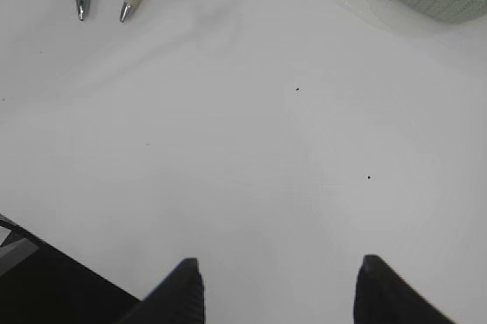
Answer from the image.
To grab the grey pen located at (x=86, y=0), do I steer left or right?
Left.

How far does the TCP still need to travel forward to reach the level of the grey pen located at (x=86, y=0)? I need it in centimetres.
Approx. 32.7 cm.

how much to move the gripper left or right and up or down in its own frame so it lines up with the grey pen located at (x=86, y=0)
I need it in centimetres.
Left 16.6 cm; up 5.8 cm.

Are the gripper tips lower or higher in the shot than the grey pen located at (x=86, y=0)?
Lower.

